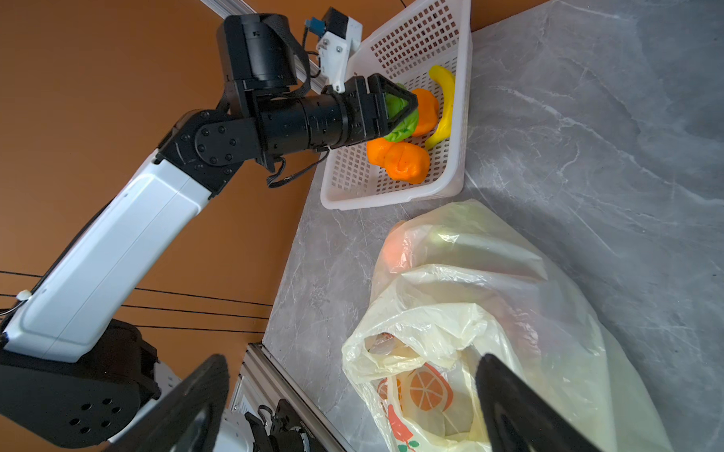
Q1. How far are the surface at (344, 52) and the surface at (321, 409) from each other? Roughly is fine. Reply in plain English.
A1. I get 545 mm.

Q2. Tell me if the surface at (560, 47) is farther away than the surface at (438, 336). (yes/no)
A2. yes

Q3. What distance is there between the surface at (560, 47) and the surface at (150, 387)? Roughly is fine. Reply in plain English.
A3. About 644 mm, straight-line.

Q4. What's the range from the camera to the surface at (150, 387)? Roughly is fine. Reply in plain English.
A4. Looks like 269 mm.

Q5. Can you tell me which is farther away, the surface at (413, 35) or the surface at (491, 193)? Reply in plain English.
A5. My answer is the surface at (413, 35).

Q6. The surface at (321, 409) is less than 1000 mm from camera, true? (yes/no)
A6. yes

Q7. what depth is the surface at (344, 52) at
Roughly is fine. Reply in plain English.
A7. Looks like 316 mm.

